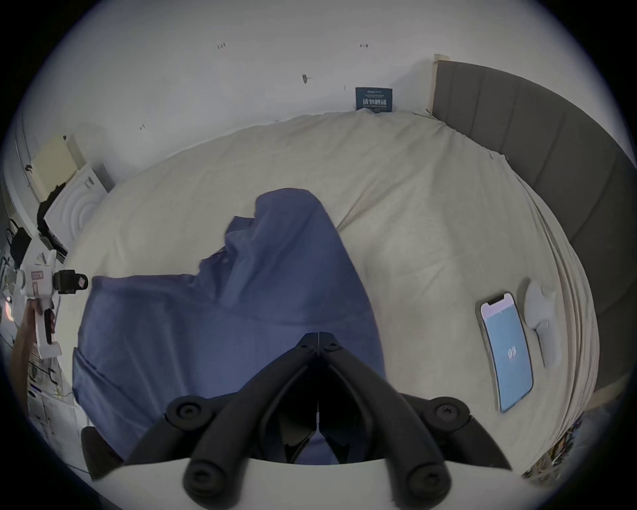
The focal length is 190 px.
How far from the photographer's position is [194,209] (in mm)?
305

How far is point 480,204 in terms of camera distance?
0.24 m

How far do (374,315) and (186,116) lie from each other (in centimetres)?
102.5

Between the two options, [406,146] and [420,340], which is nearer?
[420,340]

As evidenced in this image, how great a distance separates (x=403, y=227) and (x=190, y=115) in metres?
0.97

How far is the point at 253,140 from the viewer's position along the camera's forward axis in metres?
0.47

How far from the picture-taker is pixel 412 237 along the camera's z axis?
220mm

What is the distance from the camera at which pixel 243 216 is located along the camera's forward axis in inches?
10.75

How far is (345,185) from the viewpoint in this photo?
0.937 ft

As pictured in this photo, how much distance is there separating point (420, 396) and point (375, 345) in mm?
72

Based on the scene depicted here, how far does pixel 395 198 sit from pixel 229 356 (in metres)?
0.30

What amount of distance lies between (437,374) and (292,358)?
15.5 cm

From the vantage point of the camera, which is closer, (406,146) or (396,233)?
(396,233)

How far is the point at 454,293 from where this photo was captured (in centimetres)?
17.5

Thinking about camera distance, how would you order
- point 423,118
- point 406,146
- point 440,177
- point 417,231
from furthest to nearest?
point 423,118 → point 406,146 → point 440,177 → point 417,231

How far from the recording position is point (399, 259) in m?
0.21

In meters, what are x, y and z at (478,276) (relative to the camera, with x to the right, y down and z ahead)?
(0.201, 0.026, 0.180)

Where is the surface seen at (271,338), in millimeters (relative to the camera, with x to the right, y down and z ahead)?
(-47, 82, 172)

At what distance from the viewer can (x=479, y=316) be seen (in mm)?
155

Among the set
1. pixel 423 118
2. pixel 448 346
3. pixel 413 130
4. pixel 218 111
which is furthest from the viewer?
pixel 218 111

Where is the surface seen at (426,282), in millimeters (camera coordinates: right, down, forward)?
(121, 31, 188)

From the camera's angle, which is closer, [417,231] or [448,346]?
[448,346]

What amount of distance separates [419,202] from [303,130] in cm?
40.1
